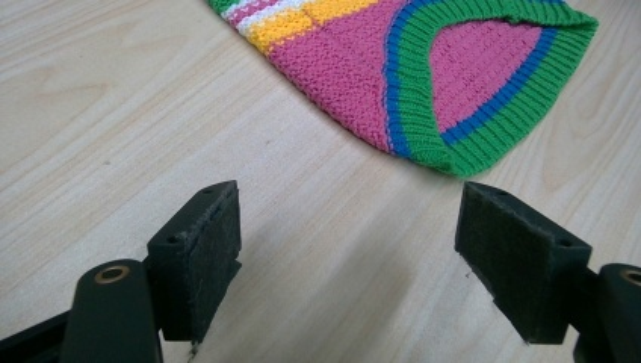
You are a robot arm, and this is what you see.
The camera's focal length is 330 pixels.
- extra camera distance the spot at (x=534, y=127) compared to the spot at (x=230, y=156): 27 millimetres
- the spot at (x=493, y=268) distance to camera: 82 millimetres
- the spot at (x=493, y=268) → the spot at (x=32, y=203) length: 148 millimetres
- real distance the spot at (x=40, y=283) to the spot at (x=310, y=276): 87 millimetres
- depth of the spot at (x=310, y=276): 116 millimetres
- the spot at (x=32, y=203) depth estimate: 113 millimetres
